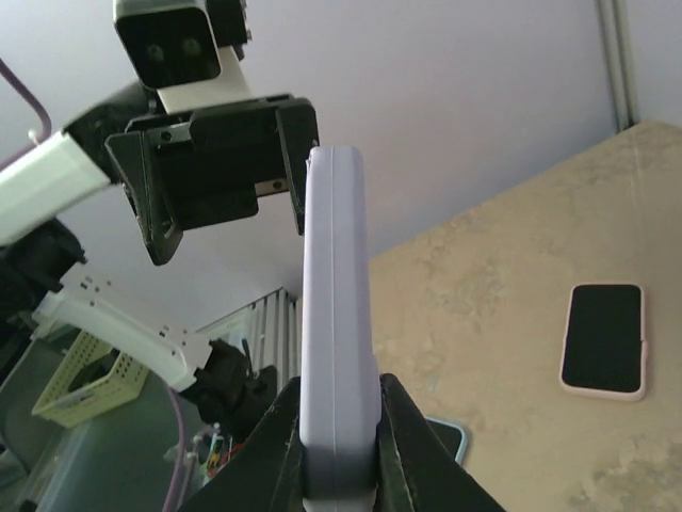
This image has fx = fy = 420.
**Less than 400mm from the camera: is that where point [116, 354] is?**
no

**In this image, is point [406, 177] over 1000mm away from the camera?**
no

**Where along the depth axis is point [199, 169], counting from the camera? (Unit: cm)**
approximately 25.1cm

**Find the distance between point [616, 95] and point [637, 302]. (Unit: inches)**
approximately 17.7in

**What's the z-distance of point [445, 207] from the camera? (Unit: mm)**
approximately 815mm

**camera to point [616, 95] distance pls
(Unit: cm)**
approximately 72.6cm

